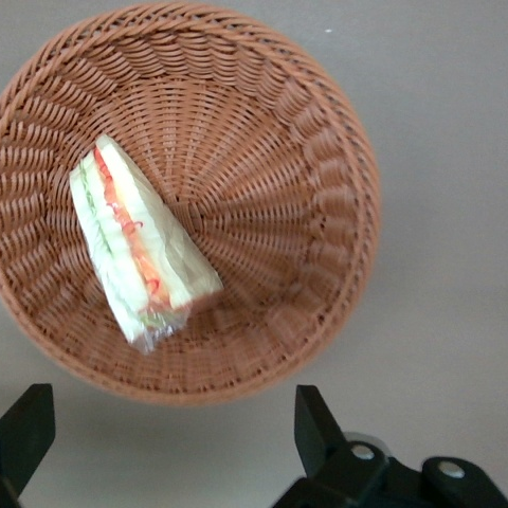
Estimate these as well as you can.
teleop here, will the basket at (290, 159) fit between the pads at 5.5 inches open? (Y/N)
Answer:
N.
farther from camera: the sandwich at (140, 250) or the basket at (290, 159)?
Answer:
The basket.
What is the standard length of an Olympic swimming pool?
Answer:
50 metres
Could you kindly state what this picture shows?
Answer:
The picture shows a round woven basket containing a sandwich in clear wrapping, viewed from above with parts of a black gripper in the foreground.
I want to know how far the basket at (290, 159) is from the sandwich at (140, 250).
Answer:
5.7 inches.
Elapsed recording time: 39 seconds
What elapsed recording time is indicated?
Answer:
The elapsed recording time is 39 seconds.
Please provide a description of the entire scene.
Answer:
A wrapped sandwich lies in a round, brown woven basket resting on a plain grey surface. The black jaws of a gripper are visible along the lower edge of the image.
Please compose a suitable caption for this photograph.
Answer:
A wrapped sandwich rests in a woven basket.
